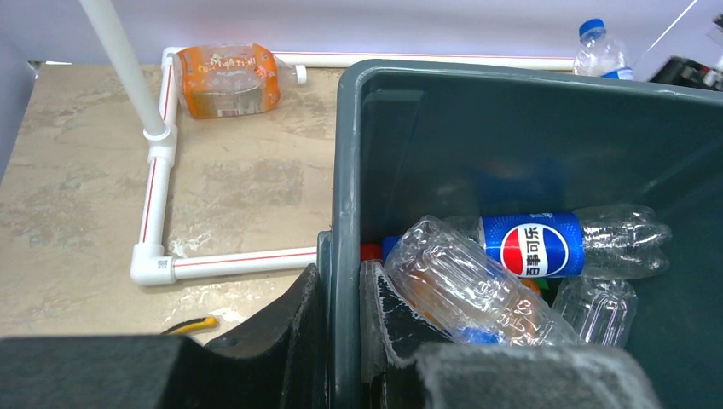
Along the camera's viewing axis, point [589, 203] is 0.31 meters out.
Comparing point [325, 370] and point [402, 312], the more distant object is point [325, 370].
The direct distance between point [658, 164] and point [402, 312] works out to 0.28 meters.
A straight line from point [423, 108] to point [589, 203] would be 0.19 meters long.
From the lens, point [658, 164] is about 0.27 meters away.
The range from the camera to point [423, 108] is 0.21 meters.
